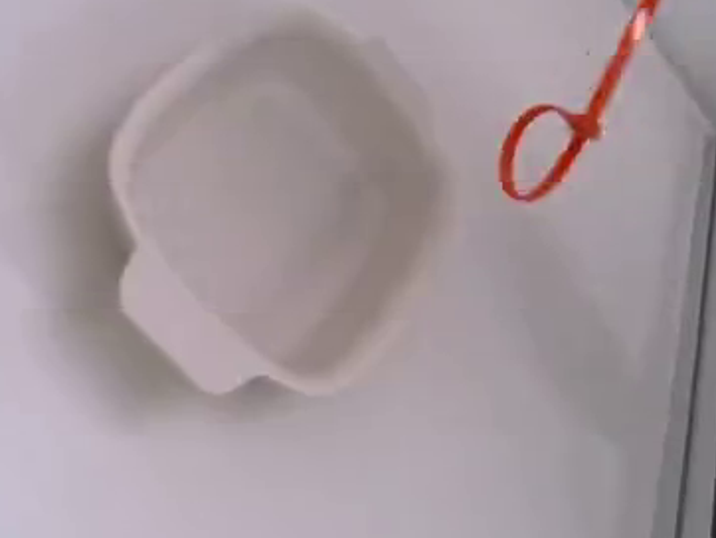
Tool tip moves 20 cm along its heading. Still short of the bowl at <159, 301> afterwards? no
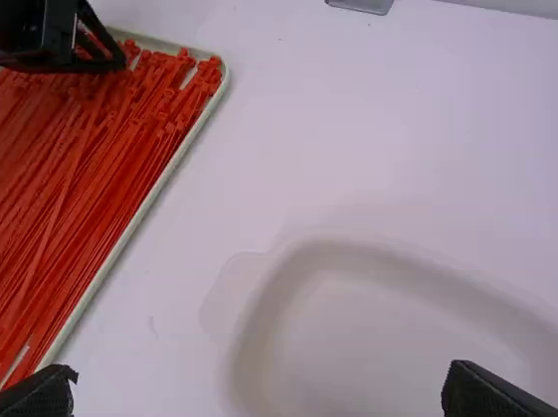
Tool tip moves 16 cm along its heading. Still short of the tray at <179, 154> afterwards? yes
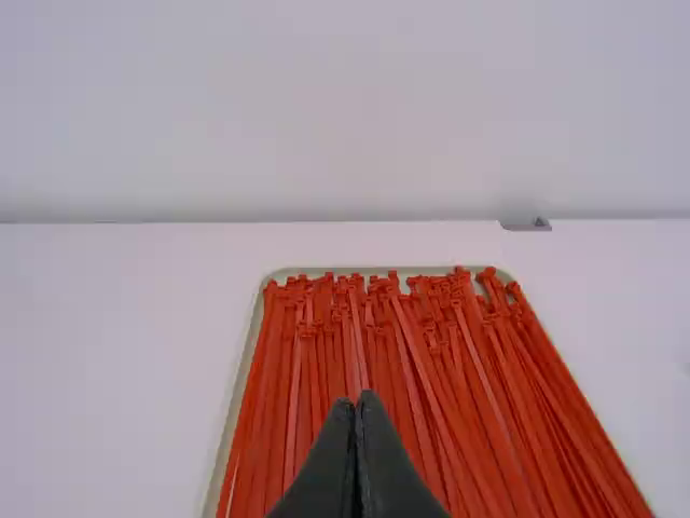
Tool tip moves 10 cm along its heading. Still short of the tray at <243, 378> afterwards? yes
